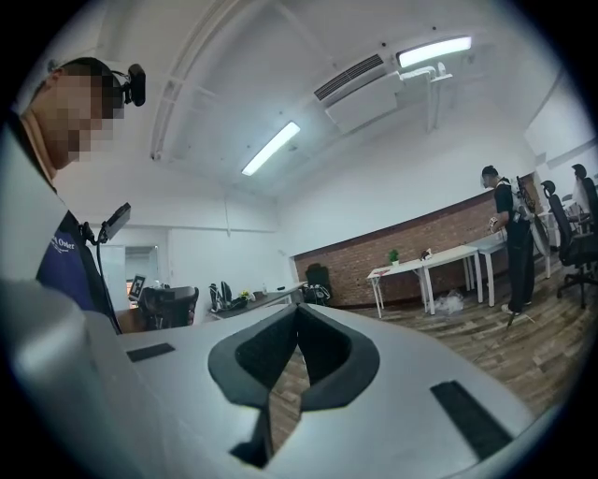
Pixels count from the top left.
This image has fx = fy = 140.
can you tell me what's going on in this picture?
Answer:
it's a fisheye view of an office-like room with white tables, black chairs and a brick-patterned wall, with a person close by on the left, another standing on the right, and dark gripper jaws in front.
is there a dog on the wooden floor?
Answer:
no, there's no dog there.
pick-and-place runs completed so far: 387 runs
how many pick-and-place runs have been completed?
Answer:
387 runs
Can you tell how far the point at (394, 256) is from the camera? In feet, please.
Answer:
about 6.7 feet
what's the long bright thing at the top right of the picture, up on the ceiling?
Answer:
it's a rectangular ceiling light that's switched on.
